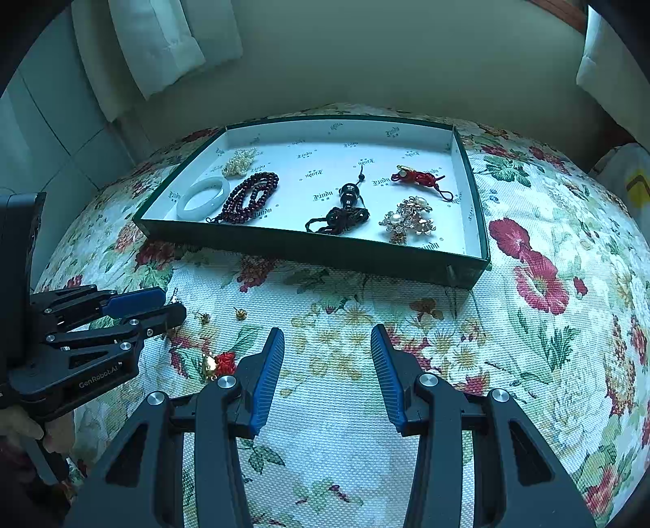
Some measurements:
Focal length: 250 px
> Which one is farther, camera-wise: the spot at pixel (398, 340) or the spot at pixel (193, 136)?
The spot at pixel (193, 136)
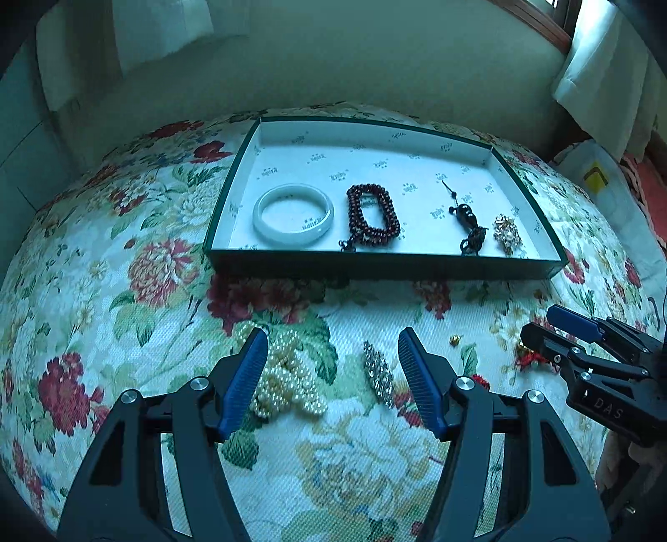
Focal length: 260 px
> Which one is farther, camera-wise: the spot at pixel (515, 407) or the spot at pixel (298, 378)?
The spot at pixel (298, 378)
